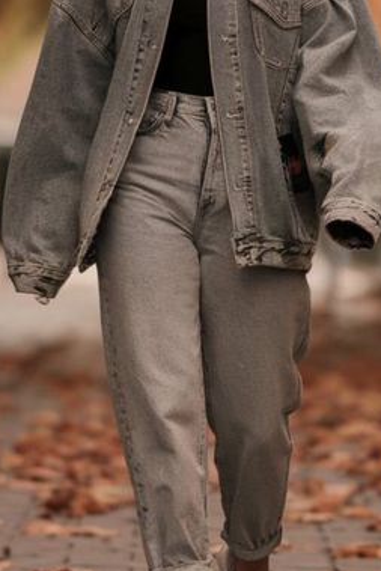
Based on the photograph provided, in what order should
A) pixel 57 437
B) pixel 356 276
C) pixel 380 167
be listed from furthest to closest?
1. pixel 356 276
2. pixel 57 437
3. pixel 380 167

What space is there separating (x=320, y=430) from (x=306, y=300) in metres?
8.87

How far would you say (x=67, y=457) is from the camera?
15.5 meters

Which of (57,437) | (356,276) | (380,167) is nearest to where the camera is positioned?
(380,167)

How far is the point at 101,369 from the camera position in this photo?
927 inches

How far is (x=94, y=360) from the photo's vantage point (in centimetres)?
2511

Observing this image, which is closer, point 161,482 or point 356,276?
point 161,482

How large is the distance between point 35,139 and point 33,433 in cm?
855

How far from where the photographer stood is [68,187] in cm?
836

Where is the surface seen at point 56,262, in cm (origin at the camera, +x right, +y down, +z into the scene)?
(-29, -5, 831)

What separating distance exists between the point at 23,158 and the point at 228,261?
551 mm

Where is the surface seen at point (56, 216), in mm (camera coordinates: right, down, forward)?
(-295, -152, 8333)

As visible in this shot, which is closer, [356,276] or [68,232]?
[68,232]

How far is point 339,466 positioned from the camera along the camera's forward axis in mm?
15148

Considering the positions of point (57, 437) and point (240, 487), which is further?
point (57, 437)

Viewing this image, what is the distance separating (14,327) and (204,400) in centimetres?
2338

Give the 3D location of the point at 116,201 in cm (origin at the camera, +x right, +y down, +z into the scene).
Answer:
(-16, -18, 816)

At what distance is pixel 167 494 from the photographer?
807 centimetres

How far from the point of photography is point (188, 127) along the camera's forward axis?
817 cm

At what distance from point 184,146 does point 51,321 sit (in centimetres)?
2476

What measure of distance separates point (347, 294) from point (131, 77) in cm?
3107

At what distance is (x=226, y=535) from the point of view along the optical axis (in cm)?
844

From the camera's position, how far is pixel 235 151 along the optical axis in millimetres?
8057
